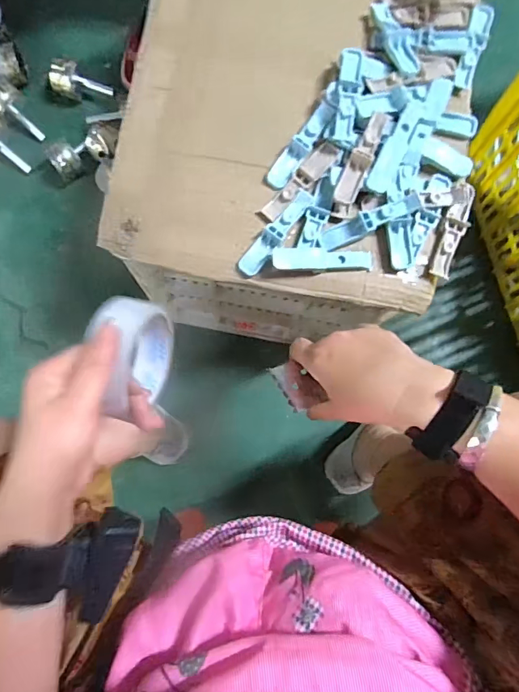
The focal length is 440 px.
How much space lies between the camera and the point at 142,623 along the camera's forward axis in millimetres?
313

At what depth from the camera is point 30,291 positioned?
2.455 feet

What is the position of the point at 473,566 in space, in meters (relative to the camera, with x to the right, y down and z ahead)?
(0.160, 0.166, 0.336)

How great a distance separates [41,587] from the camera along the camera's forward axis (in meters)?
0.258

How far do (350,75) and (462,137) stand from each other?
0.131m

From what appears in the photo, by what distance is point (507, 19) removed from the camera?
0.909 meters

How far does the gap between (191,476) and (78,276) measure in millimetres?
398

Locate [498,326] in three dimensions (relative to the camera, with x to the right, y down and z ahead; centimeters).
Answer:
(42.0, -3.3, 80.4)

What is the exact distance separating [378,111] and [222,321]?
37.1 cm

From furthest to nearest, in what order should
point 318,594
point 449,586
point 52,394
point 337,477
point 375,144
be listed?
point 337,477, point 375,144, point 449,586, point 318,594, point 52,394

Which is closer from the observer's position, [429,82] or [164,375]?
[164,375]

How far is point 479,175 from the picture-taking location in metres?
0.782

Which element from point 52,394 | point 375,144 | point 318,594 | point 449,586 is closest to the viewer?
point 52,394

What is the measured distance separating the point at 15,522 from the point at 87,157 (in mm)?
667

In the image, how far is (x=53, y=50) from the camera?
80.8cm

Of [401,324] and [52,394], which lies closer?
[52,394]

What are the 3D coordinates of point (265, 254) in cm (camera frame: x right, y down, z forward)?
(0.4, -9.1, 43.5)

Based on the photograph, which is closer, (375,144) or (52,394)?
(52,394)

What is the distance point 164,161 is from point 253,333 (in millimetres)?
335

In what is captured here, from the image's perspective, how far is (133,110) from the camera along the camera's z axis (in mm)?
453

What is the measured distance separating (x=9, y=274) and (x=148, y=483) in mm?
443

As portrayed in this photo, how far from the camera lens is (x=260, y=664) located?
26.6 cm

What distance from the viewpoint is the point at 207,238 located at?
44.8 cm
